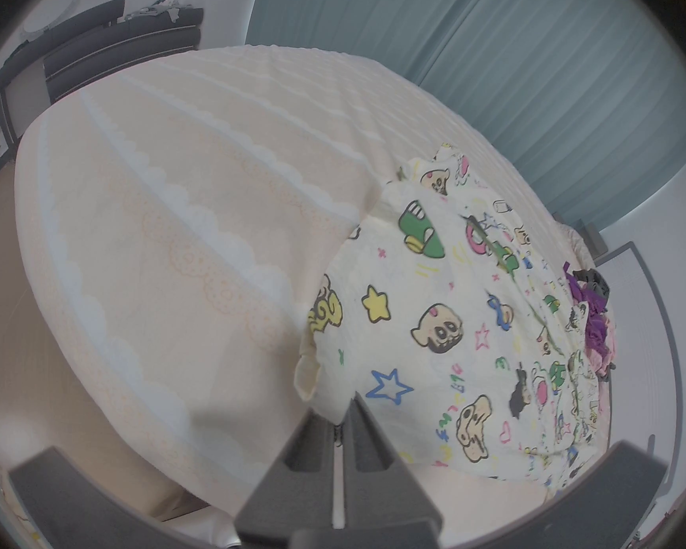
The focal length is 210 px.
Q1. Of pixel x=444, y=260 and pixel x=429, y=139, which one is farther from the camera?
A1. pixel x=429, y=139

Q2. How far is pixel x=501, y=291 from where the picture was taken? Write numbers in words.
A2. eighteen centimetres

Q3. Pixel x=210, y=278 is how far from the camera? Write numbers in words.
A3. nine centimetres

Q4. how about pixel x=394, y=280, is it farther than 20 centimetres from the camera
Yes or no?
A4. no

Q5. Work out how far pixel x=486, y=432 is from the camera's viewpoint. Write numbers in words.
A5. ten centimetres

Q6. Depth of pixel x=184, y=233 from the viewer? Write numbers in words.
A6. nine centimetres

